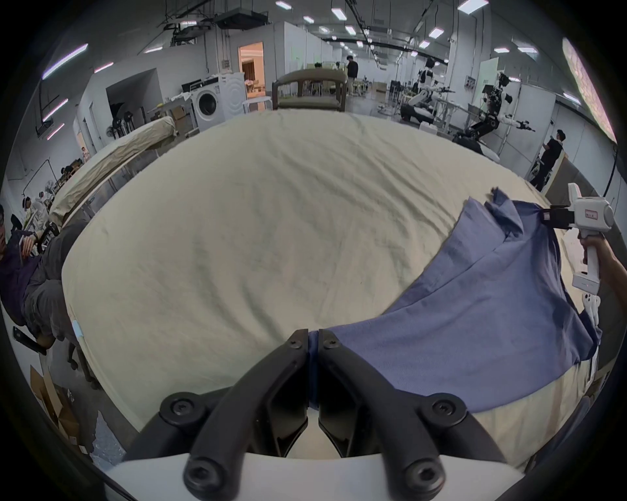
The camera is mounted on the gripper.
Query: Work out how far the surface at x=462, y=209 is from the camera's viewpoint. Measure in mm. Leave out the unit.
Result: 281
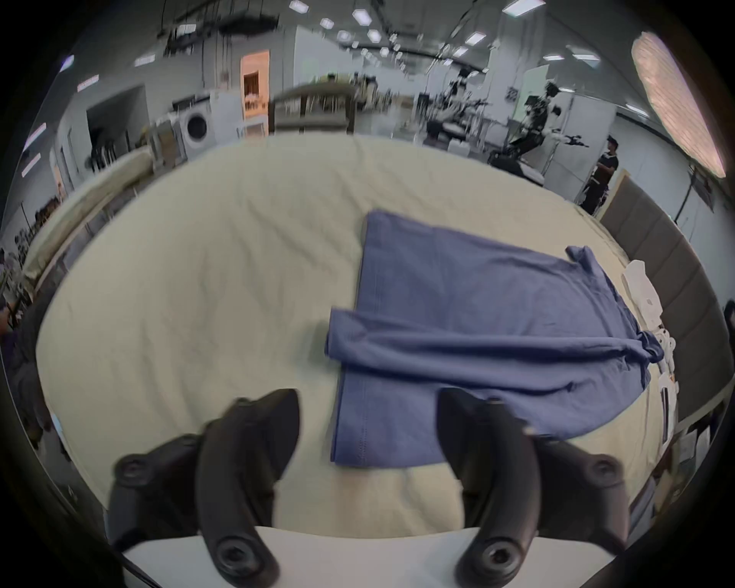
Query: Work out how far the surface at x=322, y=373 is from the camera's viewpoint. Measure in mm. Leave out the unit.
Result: 168
